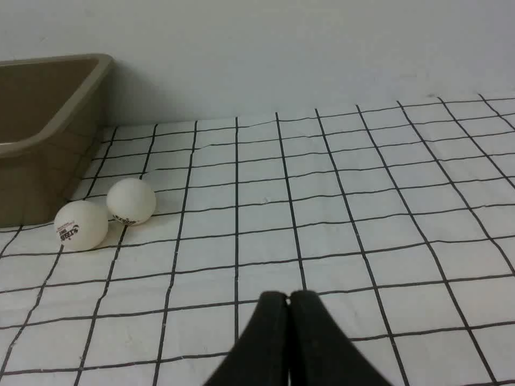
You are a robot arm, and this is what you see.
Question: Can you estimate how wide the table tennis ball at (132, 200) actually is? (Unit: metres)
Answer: 0.039 metres

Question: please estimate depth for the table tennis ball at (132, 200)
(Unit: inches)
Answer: 15.8 inches

